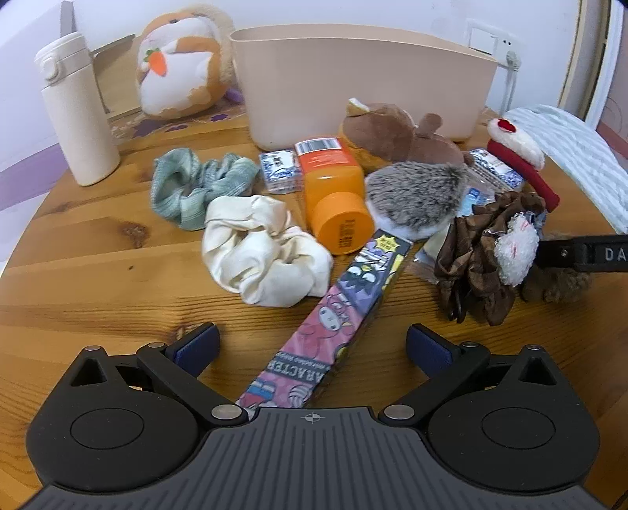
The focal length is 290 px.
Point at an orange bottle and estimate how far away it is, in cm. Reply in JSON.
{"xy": [336, 213], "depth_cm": 16.0}
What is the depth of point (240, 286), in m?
0.151
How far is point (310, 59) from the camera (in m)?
0.198
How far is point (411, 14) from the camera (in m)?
0.398
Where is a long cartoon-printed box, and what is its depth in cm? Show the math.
Position in the image: (314, 351)
Endpoints: (310, 312), (350, 345)
Apparent span = sqrt((350 - 310)^2 + (345 - 312)^2) = 52 px
True span ≈ 2.4 cm
Depth = focal length * true span / apparent span = 290 * 2.4 / 52 = 13.4 cm
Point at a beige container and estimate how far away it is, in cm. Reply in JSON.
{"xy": [299, 75], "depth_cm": 20.8}
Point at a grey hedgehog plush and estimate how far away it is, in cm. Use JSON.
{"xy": [413, 201], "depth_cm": 17.7}
